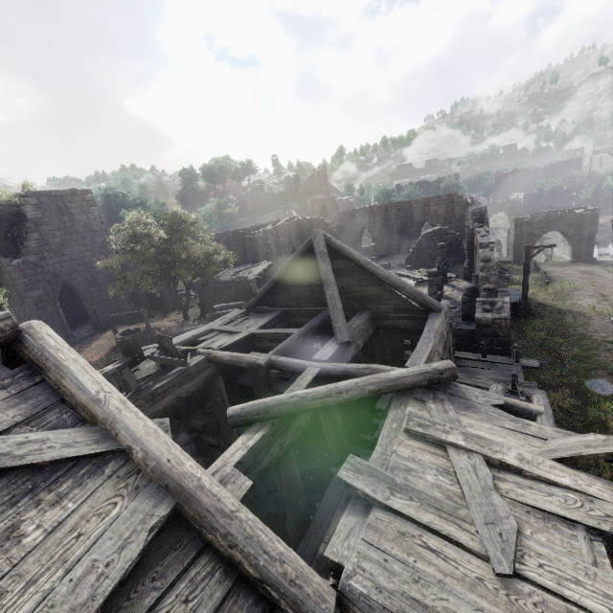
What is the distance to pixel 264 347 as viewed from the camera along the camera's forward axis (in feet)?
37.6

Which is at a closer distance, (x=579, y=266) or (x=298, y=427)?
(x=298, y=427)

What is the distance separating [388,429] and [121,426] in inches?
166

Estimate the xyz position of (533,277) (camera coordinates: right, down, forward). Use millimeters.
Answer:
(21152, -2716, 28500)

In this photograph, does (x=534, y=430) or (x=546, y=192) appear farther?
(x=546, y=192)

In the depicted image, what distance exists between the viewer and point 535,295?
2369 cm

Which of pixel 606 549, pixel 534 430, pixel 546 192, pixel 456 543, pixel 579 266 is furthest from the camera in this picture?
pixel 546 192

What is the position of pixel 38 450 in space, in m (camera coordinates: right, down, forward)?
(-2.79, 1.50, 3.20)

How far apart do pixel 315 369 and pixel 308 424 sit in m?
5.05

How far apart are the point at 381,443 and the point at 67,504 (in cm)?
428

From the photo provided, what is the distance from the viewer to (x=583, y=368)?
14.1 meters

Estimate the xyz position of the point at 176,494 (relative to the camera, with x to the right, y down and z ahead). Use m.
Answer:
(-1.43, 2.07, 3.37)

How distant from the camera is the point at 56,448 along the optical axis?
3.28 m

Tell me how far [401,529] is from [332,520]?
4.09 meters

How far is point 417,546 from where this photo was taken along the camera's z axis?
12.0 feet

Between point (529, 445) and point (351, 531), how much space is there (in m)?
3.41

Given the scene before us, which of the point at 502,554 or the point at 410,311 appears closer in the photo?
the point at 502,554

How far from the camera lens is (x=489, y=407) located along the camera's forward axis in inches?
235

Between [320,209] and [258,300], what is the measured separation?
61324 mm

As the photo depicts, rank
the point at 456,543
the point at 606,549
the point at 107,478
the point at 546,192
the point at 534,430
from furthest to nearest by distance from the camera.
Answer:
the point at 546,192, the point at 606,549, the point at 534,430, the point at 456,543, the point at 107,478

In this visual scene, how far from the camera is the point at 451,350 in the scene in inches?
446

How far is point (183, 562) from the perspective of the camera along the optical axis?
3.14 metres

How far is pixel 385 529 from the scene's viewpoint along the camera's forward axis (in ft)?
12.5
